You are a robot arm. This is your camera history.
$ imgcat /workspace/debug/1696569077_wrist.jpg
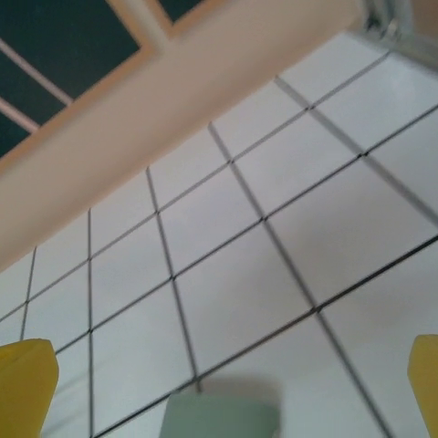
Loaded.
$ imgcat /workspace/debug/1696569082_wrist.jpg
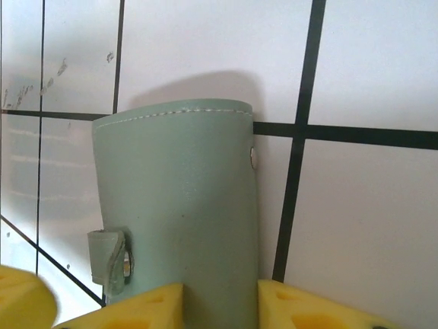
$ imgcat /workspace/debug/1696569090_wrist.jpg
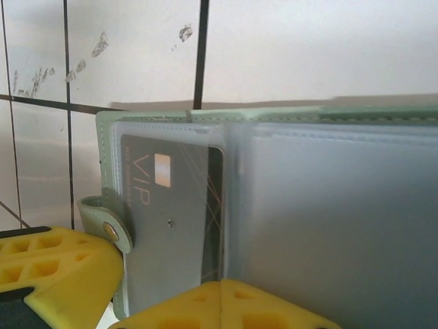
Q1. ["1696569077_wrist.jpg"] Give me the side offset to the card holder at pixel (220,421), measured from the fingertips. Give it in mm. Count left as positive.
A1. 5

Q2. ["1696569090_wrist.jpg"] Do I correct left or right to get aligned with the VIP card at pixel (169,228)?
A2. left

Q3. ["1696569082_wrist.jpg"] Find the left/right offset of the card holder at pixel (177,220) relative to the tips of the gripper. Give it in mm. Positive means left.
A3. 13

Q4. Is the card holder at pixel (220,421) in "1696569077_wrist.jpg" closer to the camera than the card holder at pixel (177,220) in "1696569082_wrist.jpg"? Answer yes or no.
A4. No

